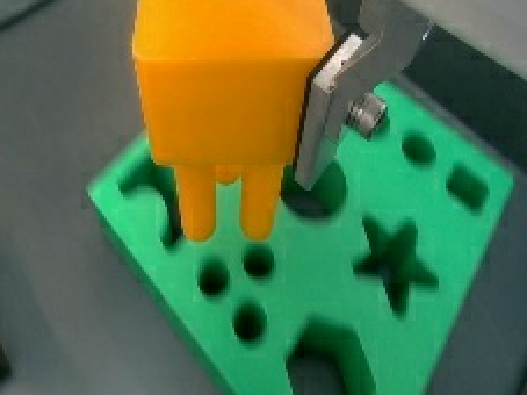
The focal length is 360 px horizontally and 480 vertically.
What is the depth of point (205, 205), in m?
0.167
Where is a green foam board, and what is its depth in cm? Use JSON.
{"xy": [379, 268], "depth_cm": 28.8}
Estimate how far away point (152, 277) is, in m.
0.240
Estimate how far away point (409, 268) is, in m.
0.254
